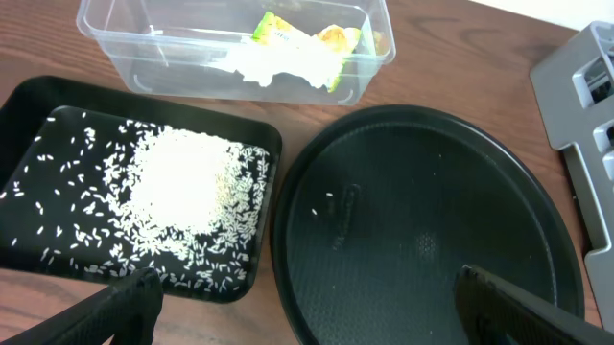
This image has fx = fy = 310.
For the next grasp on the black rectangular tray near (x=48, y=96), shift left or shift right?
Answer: From what I can see, left.
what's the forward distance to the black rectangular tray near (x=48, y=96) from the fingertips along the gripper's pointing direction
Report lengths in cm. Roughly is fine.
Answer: Roughly 27 centimetres ahead of the tips.
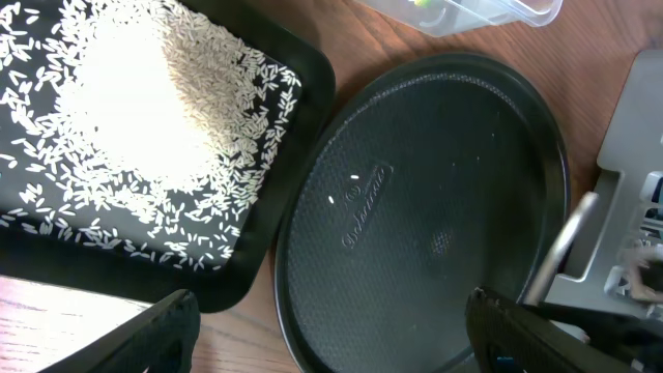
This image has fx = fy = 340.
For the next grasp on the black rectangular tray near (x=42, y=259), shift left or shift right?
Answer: From what I can see, left.
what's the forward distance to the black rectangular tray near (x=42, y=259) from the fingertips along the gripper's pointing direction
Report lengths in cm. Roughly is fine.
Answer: Roughly 9 centimetres ahead of the tips.
